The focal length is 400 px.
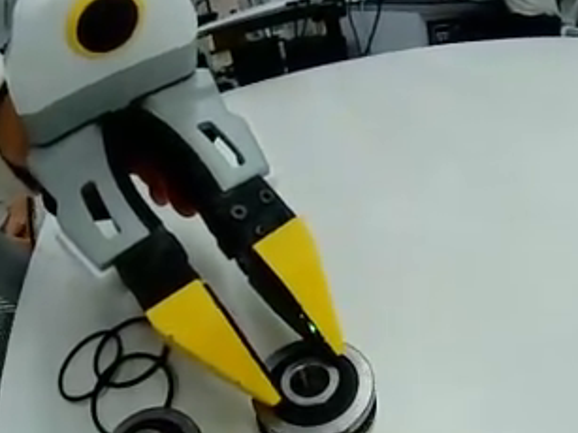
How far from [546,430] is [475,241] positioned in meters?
0.108

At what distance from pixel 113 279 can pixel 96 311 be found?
0.092ft

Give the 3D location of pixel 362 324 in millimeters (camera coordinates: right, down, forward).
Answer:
(31, 45, 161)

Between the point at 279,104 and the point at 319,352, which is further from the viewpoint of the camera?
the point at 279,104

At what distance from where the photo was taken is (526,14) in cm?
154.6

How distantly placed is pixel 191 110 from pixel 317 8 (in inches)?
26.04

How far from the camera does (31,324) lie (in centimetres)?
20.8

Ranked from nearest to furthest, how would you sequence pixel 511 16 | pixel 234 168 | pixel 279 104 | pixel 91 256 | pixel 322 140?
pixel 91 256 → pixel 234 168 → pixel 322 140 → pixel 279 104 → pixel 511 16

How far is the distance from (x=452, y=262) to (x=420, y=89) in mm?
310

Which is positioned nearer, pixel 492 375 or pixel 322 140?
pixel 492 375

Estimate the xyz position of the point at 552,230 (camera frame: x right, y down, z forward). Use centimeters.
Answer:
(14.4, 0.4, 18.4)

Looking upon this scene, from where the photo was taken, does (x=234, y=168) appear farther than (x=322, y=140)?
No

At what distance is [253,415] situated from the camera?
134mm

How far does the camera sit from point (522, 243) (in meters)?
0.181

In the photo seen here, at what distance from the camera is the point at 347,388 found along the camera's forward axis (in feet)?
0.378

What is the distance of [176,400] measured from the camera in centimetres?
14.6

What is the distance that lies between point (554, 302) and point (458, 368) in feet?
0.193

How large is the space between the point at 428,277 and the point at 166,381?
128 mm

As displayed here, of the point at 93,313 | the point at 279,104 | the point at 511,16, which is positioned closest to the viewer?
the point at 93,313

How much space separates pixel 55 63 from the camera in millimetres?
108

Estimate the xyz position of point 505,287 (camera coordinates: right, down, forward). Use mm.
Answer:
(98, 30, 160)

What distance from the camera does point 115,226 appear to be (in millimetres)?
126

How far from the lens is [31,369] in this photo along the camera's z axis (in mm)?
174
